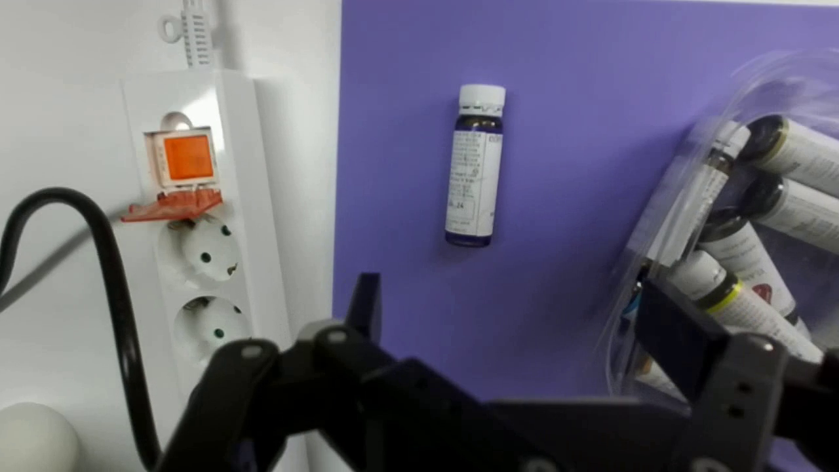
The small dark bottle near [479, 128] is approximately 23 millimetres in width.
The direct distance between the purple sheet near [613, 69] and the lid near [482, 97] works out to 70 millimetres.
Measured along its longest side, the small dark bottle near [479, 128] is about 76 millimetres.
